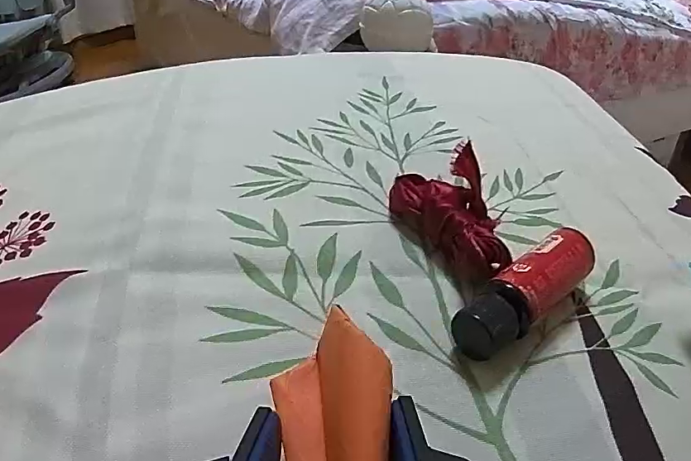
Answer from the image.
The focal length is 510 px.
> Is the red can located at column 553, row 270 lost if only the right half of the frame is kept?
No
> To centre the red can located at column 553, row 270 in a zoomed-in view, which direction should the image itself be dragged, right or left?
Left
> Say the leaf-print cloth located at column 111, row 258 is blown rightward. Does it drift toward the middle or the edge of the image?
The middle
